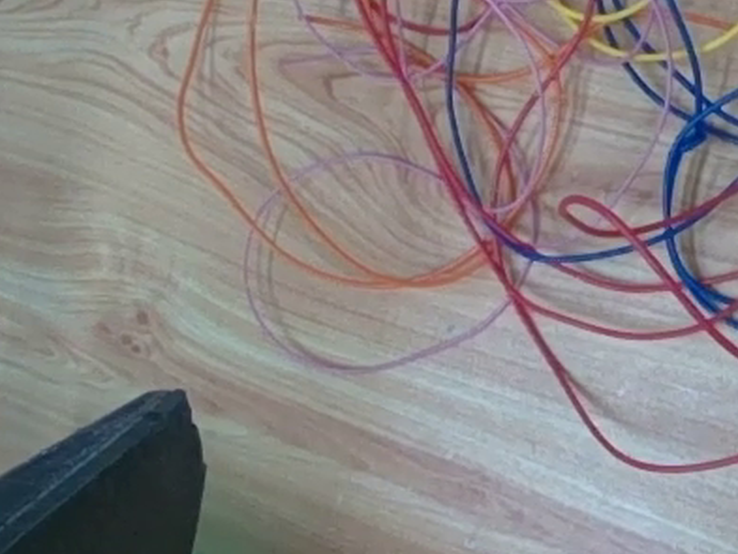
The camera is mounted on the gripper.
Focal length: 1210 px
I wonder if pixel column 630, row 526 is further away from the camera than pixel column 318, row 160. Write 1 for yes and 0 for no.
0
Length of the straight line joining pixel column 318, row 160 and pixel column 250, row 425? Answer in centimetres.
9.1 centimeters
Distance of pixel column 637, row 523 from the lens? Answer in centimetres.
33.6 centimeters
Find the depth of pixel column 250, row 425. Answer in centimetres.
41.1 centimeters
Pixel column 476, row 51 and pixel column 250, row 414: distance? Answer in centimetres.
14.2 centimeters
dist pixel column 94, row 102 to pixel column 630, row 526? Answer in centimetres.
24.5 centimeters
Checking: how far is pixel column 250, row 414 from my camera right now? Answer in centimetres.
41.1 centimeters
